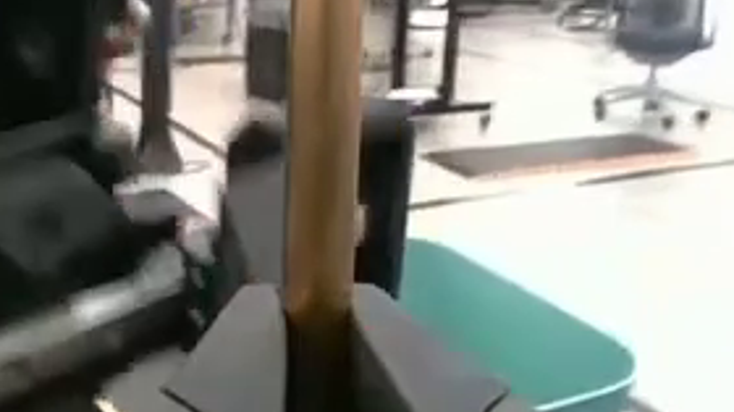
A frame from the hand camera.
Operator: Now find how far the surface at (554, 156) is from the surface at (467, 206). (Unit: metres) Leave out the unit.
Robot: 0.73
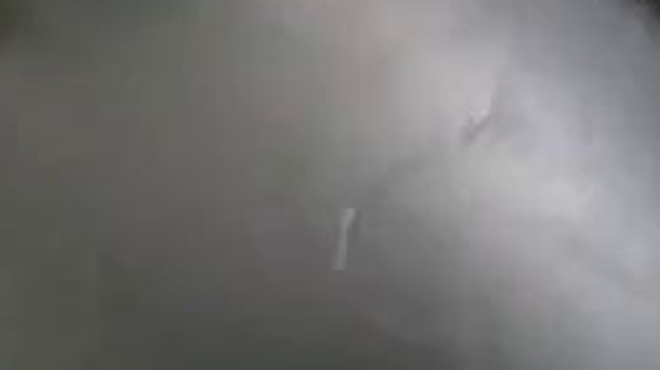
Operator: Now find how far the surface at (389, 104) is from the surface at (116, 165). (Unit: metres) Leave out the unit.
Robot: 0.06
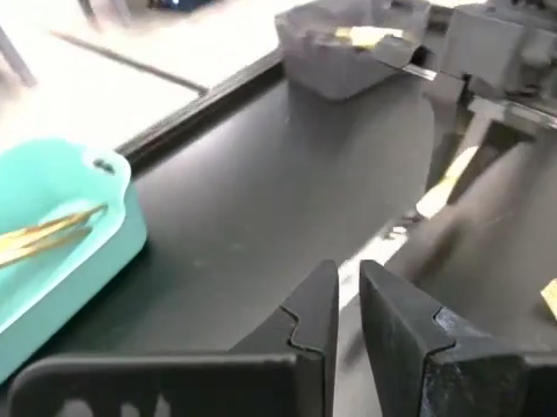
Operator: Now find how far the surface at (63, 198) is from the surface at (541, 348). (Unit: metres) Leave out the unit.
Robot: 0.44
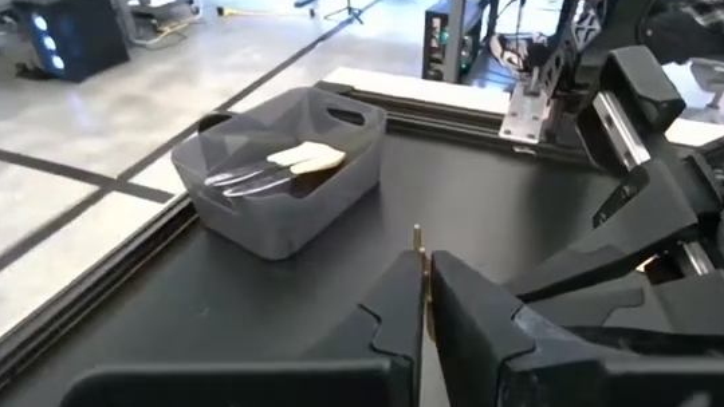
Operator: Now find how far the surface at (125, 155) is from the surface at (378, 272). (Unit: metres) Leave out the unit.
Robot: 2.10
